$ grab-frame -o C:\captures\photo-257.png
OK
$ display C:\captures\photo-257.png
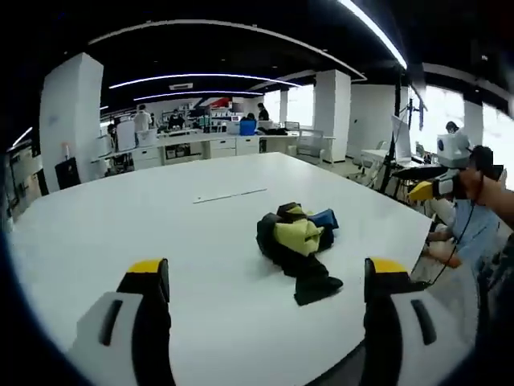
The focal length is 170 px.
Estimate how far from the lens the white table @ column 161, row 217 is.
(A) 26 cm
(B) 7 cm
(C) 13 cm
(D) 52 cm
D
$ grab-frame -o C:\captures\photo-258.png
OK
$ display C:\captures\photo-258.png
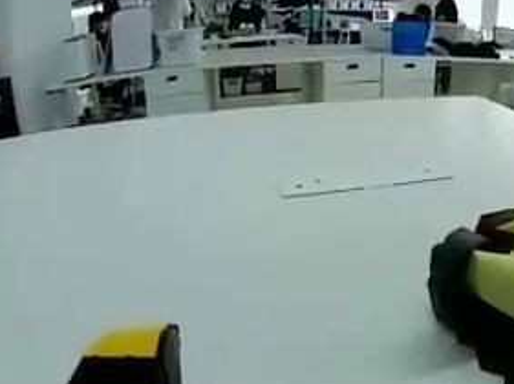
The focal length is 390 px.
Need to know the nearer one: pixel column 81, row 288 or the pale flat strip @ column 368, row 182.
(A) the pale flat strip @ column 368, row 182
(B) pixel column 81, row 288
B
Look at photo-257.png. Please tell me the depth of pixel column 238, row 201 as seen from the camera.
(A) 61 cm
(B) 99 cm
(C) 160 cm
A
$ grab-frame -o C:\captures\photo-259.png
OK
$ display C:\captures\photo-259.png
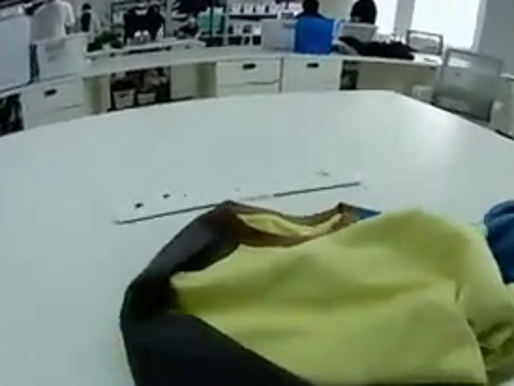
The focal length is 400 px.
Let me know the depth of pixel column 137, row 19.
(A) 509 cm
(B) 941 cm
A
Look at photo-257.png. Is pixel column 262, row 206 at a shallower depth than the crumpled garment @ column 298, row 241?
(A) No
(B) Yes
A
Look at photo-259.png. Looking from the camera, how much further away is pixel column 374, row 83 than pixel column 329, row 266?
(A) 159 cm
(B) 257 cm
B
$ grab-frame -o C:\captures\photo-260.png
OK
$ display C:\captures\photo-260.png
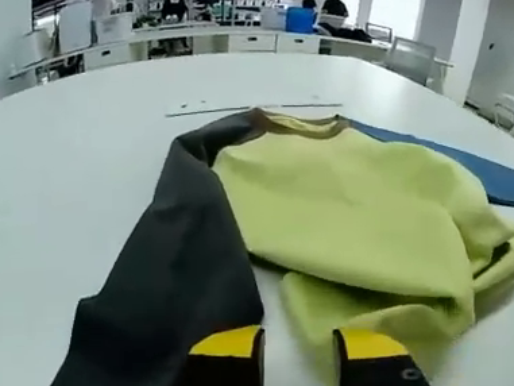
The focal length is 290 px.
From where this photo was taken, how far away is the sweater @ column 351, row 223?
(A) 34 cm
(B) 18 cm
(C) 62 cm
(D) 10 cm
B
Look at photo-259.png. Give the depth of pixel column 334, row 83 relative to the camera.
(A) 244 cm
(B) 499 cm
A
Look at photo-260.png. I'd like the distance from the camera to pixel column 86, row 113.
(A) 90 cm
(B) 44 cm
B
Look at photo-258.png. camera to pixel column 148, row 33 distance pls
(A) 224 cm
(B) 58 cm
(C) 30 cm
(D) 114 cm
A
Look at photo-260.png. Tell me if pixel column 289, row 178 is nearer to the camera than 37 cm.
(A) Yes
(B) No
A
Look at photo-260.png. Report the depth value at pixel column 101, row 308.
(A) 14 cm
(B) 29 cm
A
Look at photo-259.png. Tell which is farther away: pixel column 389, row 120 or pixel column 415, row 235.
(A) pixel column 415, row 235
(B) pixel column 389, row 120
B
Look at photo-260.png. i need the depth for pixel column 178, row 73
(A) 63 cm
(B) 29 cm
A
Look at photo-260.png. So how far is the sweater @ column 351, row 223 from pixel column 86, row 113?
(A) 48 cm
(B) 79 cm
A
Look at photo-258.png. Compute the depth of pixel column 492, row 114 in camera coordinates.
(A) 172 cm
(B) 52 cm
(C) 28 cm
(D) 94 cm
D
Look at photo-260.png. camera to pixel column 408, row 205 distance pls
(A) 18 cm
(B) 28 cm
A
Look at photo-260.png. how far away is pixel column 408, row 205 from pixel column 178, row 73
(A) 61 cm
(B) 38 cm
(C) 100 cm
A
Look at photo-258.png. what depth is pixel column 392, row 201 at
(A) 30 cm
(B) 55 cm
B
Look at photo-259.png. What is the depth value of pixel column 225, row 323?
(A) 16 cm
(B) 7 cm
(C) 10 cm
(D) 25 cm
D
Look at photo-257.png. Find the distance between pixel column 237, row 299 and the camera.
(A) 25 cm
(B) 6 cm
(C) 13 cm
A
